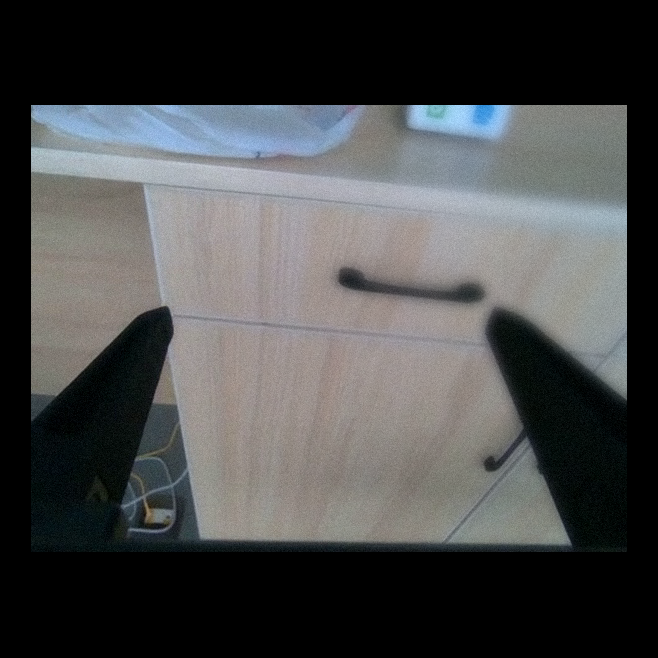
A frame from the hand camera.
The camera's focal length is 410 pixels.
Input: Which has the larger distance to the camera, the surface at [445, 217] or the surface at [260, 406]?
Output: The surface at [260, 406], by depth.
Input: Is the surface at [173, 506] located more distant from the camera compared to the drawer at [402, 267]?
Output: Yes.
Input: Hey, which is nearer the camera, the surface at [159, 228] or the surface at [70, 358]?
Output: The surface at [159, 228] sits closer.
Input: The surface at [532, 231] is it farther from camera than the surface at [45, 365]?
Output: No.
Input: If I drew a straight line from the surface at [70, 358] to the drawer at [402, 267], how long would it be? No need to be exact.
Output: roughly 1094mm
